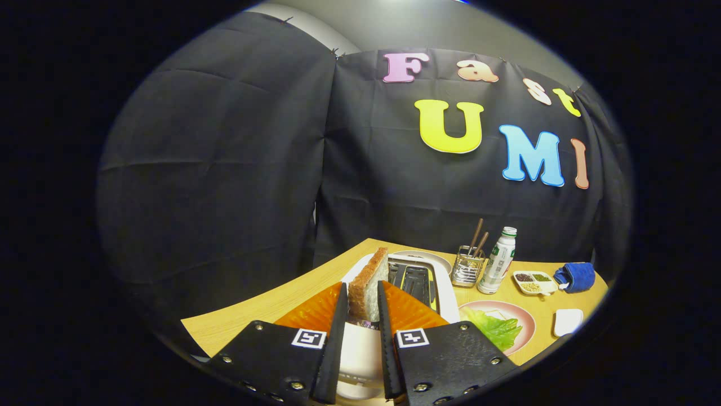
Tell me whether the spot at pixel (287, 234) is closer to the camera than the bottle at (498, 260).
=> No.
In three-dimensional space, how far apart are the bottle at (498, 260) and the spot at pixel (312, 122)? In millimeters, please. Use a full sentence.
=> The distance of the bottle at (498, 260) from the spot at pixel (312, 122) is about 959 millimeters.
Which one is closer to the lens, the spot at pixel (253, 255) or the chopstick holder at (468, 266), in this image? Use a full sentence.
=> In this photo, of the spot at pixel (253, 255) and the chopstick holder at (468, 266), the one closer to the camera is the chopstick holder at (468, 266).
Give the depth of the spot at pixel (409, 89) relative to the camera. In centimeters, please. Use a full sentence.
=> From the viewpoint of this photo, the spot at pixel (409, 89) is 73.6 centimeters away.
